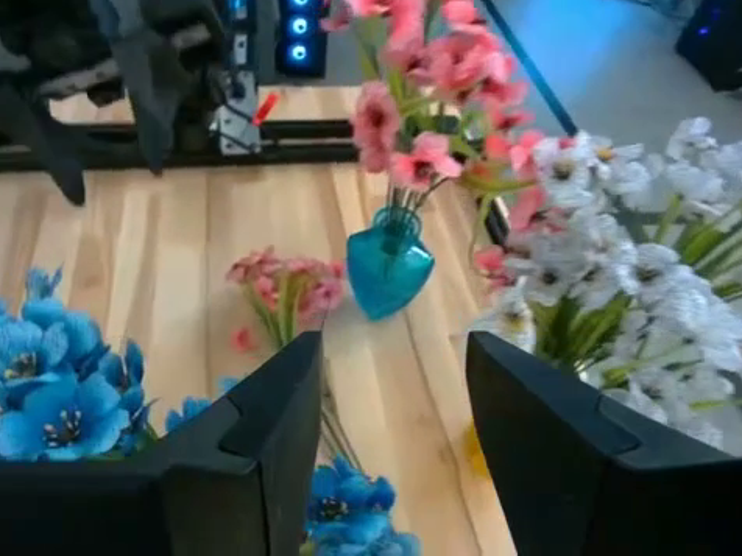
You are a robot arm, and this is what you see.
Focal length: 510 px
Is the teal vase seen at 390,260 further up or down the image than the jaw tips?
Up
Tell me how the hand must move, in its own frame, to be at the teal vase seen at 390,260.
Right by 1.9 centimetres, down by 10.7 centimetres and forward by 36.3 centimetres
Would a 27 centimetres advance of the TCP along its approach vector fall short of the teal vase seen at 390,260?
Yes
